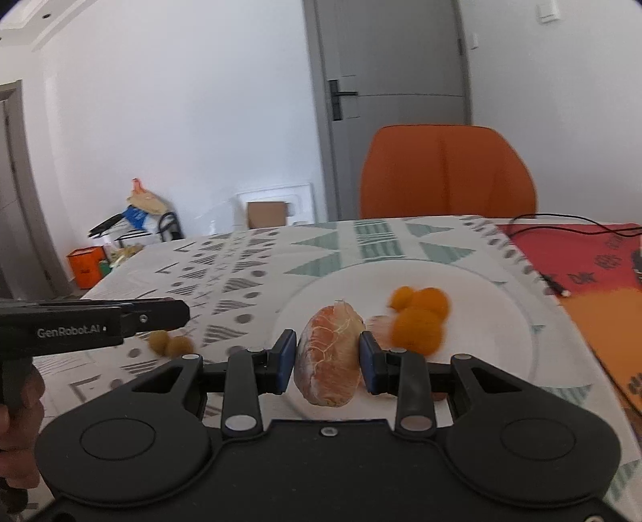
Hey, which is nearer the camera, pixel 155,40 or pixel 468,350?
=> Pixel 468,350
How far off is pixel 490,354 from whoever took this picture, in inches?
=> About 8.0 inches
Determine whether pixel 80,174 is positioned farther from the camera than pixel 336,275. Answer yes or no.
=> Yes
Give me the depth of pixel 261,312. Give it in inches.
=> About 12.4 inches
